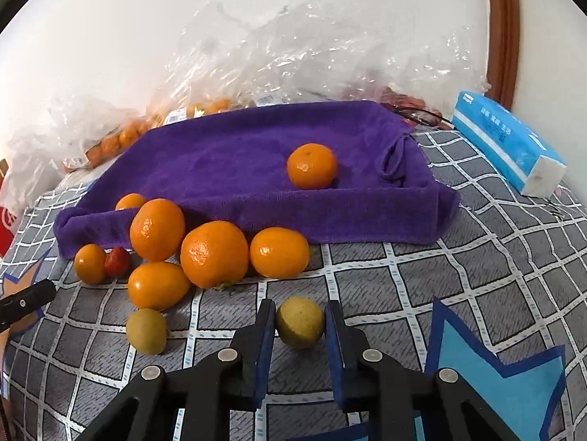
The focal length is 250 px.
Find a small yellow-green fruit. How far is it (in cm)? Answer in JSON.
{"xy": [298, 322], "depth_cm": 10.7}
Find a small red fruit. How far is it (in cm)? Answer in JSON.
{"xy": [118, 262], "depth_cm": 15.6}
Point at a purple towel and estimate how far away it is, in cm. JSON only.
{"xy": [221, 166], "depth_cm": 25.5}
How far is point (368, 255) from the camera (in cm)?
16.1
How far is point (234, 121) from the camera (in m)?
0.301
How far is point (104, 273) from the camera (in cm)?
15.7
